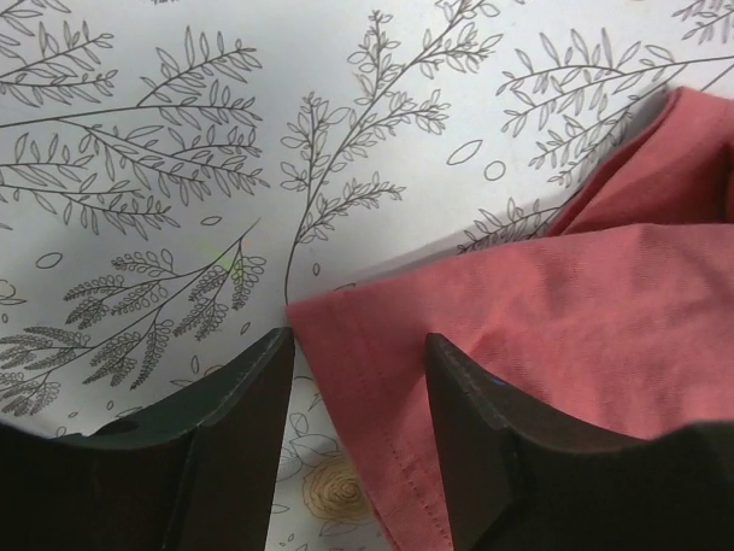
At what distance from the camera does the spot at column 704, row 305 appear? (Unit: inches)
I'd estimate 6.0 inches.
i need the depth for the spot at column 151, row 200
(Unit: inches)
Around 5.1 inches.
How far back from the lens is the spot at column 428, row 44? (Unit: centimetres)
It's roughly 12.5 centimetres from the lens.
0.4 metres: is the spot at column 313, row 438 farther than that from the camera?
no
